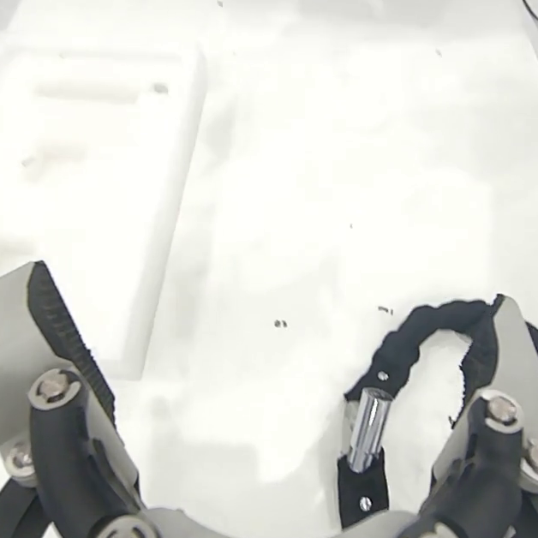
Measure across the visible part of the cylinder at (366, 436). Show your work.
Actual size ~ 5.1 cm
Endpoints: (358, 473), (378, 389)
Apparent size = sqrt((378 - 358)**2 + (473 - 389)**2) = 86 px
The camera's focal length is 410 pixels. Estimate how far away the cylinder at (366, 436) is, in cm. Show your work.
Depth = focal length * actual size / apparent size = 410 * 5.1 / 86 = 24.3 cm
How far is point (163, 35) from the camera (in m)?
0.442
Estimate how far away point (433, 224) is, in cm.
35.1
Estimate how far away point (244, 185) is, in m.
0.363
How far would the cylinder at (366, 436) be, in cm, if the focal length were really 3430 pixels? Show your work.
Depth = focal length * actual size / apparent size = 3430 * 5.1 / 86 = 203.4 cm
